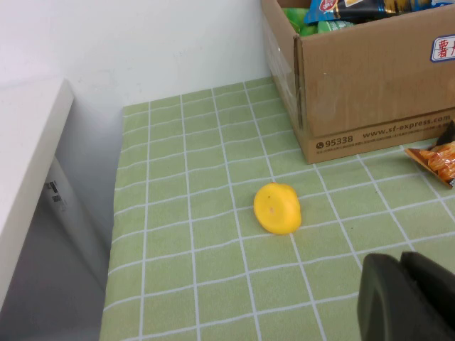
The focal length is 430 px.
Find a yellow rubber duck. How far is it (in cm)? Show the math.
Pixel: (277, 207)
Edge pixels: (277, 183), (277, 234)
Span in the image = 234 - 183 = 51 px
Real span ≈ 5.1 cm
Distance = focal length × real span / span in the image = 430 × 5.1 / 51 = 43.0 cm
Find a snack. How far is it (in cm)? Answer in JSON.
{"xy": [435, 158], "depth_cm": 44.4}
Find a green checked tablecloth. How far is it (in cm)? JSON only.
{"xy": [200, 235], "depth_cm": 44.7}
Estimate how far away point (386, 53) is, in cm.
40.6
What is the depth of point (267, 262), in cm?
40.3
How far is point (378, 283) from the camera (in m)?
0.095
